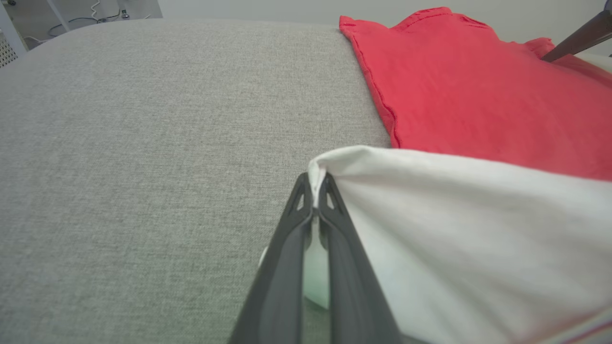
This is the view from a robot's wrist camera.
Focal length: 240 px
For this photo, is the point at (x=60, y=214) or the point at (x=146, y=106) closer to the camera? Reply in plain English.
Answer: Of the point at (x=60, y=214) and the point at (x=146, y=106), nearest the camera position is the point at (x=60, y=214).
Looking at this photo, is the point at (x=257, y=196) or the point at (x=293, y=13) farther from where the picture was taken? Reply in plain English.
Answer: For the point at (x=257, y=196) versus the point at (x=293, y=13), the deeper object is the point at (x=293, y=13).
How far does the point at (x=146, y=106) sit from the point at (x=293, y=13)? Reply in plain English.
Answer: Measured point to point, the point at (x=293, y=13) and the point at (x=146, y=106) are 18.2 inches apart.
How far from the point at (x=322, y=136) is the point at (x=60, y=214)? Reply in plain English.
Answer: A string stretched from the point at (x=60, y=214) to the point at (x=322, y=136) would measure 6.2 inches.
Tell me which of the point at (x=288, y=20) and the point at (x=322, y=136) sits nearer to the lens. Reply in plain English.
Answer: Between the point at (x=288, y=20) and the point at (x=322, y=136), the one that comes first in depth is the point at (x=322, y=136).
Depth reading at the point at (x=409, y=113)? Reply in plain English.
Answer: The depth of the point at (x=409, y=113) is 7.1 inches.
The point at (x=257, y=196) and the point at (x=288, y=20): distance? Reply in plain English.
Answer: The real-world distance between the point at (x=257, y=196) and the point at (x=288, y=20) is approximately 20.8 inches.
